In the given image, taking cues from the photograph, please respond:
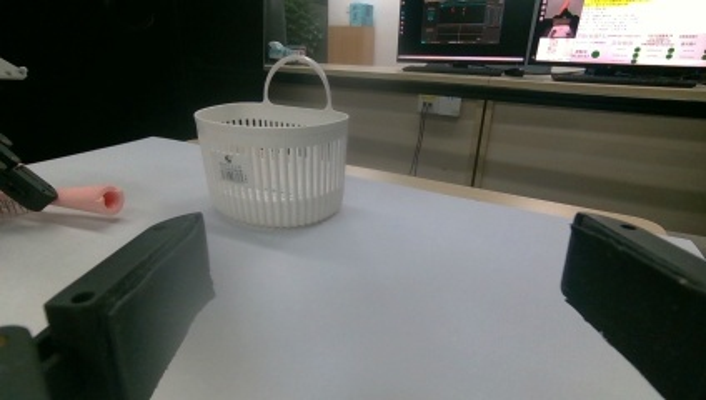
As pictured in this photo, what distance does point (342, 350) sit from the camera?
21.5 centimetres

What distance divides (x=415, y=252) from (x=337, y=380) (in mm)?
149

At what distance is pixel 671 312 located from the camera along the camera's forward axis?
0.063m

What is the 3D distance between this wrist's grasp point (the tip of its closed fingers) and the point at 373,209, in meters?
0.290

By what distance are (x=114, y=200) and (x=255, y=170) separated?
15.7cm

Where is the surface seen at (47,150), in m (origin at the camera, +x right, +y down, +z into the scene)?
(-0.863, -0.137, 1.016)

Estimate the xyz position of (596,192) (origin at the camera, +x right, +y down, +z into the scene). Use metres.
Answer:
(0.920, -0.025, 1.354)

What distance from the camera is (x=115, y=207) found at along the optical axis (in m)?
0.357

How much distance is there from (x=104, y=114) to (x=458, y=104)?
1.240 meters

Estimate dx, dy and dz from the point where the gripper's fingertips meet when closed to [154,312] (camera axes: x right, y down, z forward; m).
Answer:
(-0.044, 0.013, -0.049)

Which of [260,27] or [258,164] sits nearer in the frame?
[258,164]

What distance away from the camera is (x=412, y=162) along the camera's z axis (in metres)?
1.611

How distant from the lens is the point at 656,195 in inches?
50.26

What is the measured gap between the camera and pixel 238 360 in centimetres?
20.6

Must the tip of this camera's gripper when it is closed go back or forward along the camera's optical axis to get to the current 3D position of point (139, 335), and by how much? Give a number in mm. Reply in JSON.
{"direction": "back", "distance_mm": 53}

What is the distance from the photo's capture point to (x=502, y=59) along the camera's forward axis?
5.313ft

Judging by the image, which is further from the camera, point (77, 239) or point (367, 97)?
point (367, 97)

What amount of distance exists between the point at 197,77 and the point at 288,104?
1.472ft

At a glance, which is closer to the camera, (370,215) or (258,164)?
(258,164)

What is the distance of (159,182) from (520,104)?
50.74 inches

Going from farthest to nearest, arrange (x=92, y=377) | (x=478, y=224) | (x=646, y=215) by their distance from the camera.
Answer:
(x=646, y=215) > (x=478, y=224) > (x=92, y=377)

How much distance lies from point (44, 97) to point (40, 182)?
2.936 feet

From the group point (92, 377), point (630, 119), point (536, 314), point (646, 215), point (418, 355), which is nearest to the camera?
point (92, 377)

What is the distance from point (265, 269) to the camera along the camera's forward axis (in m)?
0.290

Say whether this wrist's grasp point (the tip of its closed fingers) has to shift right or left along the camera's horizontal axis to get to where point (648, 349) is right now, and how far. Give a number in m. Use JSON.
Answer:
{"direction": "right", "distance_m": 0.047}

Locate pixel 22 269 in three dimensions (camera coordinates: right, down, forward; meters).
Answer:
(-0.260, 0.055, 0.284)

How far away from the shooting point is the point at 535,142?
1.385 metres
